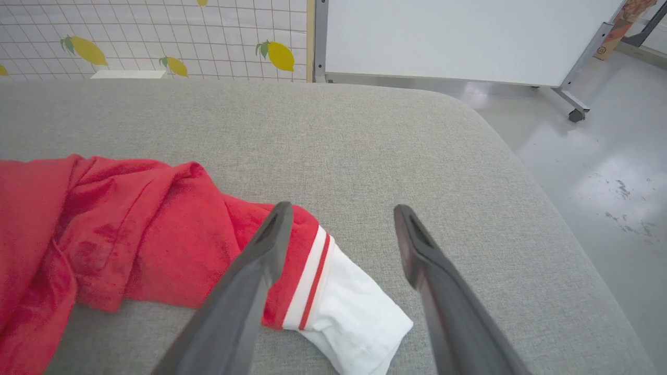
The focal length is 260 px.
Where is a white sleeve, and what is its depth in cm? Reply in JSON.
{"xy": [354, 318], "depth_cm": 16.2}
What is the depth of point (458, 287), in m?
0.069
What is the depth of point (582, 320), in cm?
19.5
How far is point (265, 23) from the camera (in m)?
0.751
